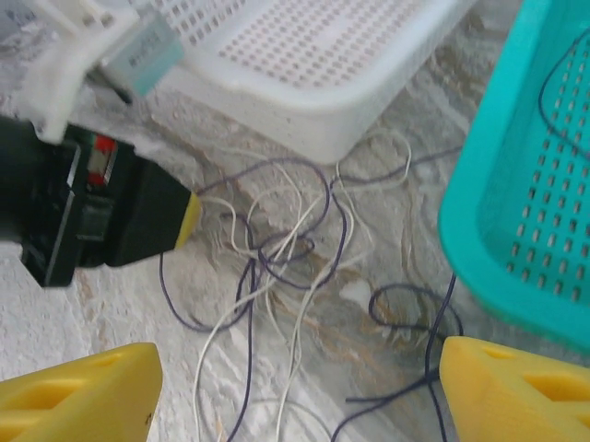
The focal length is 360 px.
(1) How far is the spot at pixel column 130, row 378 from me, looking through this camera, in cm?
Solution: 8.0
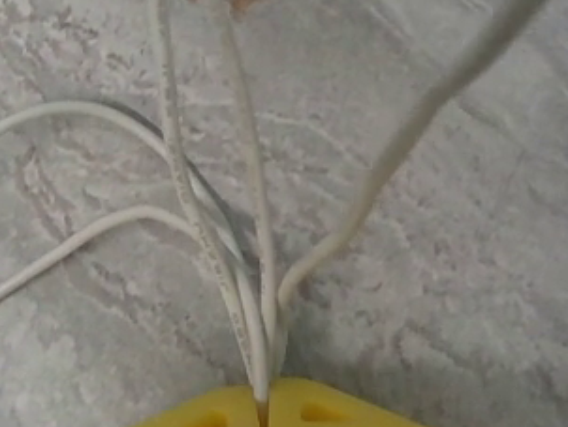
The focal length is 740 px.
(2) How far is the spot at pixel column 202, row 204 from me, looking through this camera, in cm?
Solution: 10.2
